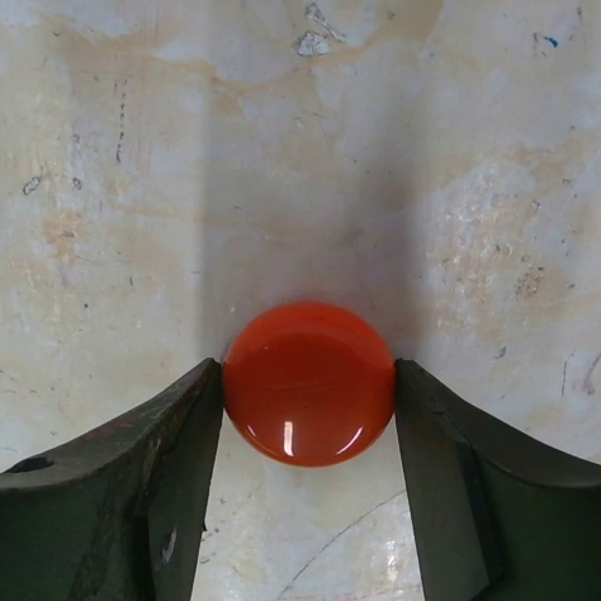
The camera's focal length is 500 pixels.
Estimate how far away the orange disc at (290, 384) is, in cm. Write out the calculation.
Actual size ≈ 4.6 cm
Endpoints: (223, 384), (393, 384)
Apparent size = 393 - 223 = 170 px
Depth = focal length · actual size / apparent size = 500 · 4.6 / 170 = 13.5 cm
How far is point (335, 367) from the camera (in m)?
0.128
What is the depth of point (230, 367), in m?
0.133
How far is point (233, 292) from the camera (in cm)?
14.5
